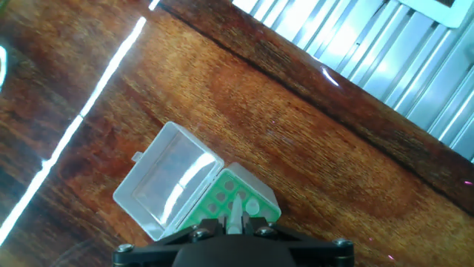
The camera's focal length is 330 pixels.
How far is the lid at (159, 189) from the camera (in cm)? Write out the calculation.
Physical span: about 14.6 cm
Endpoints: (136, 221), (198, 140)
Span in pixels = sqrt((198 - 136)^2 + (221 - 140)^2) = 102 px
Depth = focal length * physical span / span in pixels = 330 * 14.6 / 102 = 47.2 cm
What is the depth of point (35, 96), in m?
0.550
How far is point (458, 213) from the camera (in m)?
0.506
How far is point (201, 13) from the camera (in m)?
0.527
